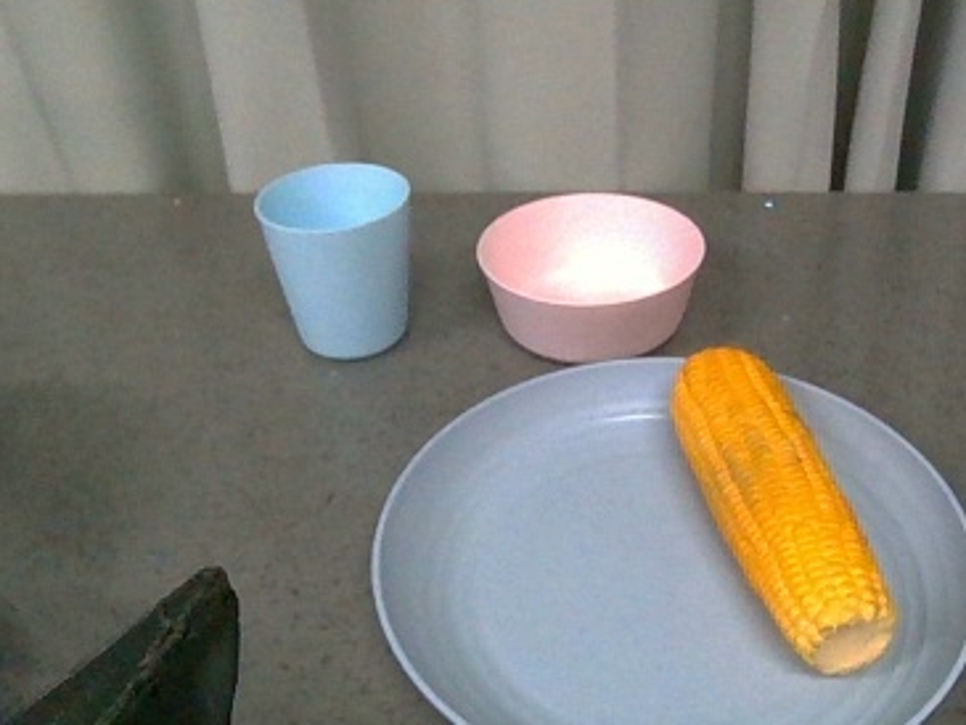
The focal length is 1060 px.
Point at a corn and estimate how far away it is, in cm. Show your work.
Pixel: (784, 504)
Endpoints: (726, 540), (838, 479)
Size in pixels = sqrt((838 - 726)**2 + (540 - 479)**2) = 128 px
Real size ~ 4.8 cm
Distance from the camera = focal length * real size / size in pixels = 1060 * 4.8 / 128 = 39.8 cm
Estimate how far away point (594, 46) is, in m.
0.658
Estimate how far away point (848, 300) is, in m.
0.602
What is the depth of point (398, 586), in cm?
38.8
